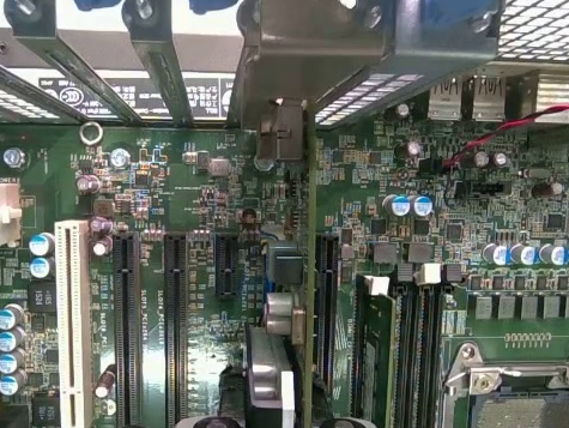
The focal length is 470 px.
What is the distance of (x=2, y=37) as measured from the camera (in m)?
0.088

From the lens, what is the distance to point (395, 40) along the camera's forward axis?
0.090 m

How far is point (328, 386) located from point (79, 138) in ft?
0.474

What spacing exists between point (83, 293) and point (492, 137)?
0.181 meters

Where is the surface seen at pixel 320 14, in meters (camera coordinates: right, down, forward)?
(0.006, -0.036, 0.088)

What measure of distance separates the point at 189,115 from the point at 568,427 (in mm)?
218

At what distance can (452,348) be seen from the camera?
212 millimetres

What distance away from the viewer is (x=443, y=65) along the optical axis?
0.097 meters

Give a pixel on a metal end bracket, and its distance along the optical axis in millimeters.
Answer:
(284, 35), 88 millimeters

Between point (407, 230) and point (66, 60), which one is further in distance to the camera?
point (407, 230)

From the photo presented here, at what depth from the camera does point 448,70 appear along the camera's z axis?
10.0 centimetres

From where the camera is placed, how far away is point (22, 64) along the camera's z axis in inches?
4.04

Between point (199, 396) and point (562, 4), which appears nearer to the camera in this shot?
point (562, 4)

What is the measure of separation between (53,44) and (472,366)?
0.671 feet

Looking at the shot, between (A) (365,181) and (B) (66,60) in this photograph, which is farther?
(A) (365,181)

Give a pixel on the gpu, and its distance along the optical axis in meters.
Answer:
[272, 386], 0.123 meters

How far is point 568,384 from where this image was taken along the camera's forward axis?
21.7 cm

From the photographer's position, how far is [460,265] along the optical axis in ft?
0.629

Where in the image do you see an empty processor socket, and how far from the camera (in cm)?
(524,411), 21.6 cm

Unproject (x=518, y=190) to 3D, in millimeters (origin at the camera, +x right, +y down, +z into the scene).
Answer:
(101, -10, 213)
